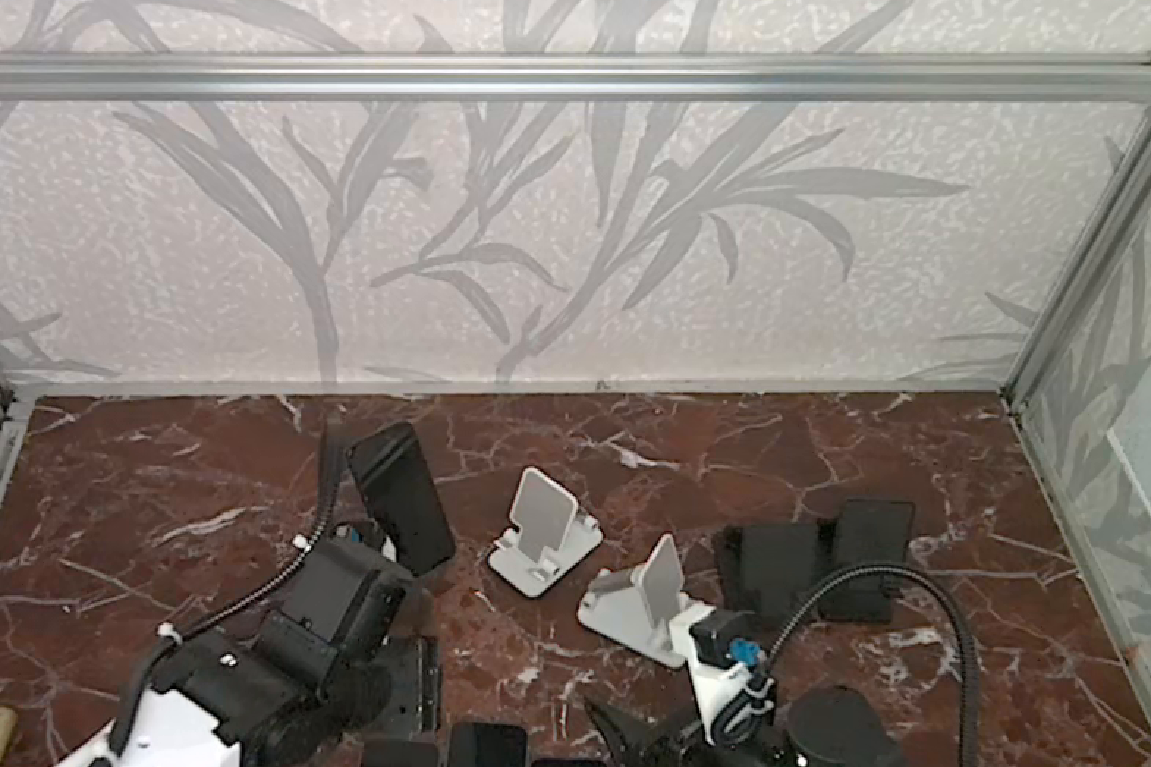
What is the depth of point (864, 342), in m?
1.260
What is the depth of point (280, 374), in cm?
128.2
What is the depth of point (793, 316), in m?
1.225
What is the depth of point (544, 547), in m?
1.052
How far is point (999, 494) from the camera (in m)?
1.161
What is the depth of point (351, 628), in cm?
64.4
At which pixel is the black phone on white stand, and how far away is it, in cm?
(490, 748), 97.0 cm
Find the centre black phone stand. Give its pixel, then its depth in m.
(766, 568), 1.005 m
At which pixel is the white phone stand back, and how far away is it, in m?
(549, 534), 1.036 m
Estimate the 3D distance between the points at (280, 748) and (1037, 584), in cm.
84.2
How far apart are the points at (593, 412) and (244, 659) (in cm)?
71.5
